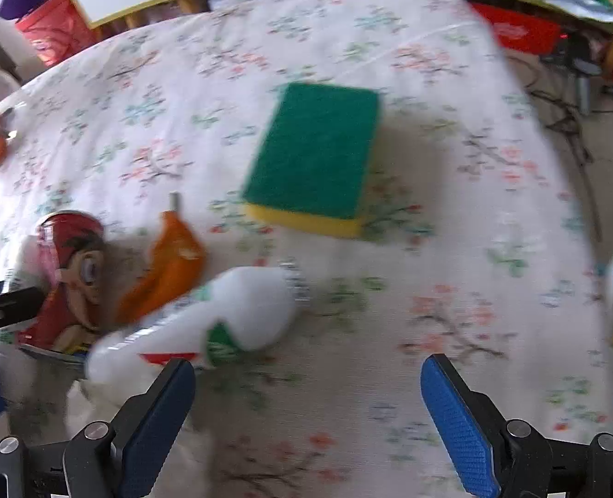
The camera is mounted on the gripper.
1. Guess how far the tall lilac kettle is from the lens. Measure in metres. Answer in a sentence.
I can't find the tall lilac kettle in this picture.
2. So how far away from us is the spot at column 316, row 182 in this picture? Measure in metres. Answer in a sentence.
The camera's distance to the spot at column 316, row 182 comes out to 0.152 meters.
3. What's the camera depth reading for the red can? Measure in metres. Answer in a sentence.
In camera coordinates, the red can has a depth of 0.145 meters.
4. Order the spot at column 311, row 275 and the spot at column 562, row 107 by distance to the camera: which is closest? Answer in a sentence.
Of the spot at column 562, row 107 and the spot at column 311, row 275, the one nearer the lens is the spot at column 311, row 275.
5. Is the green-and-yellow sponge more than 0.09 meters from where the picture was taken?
yes
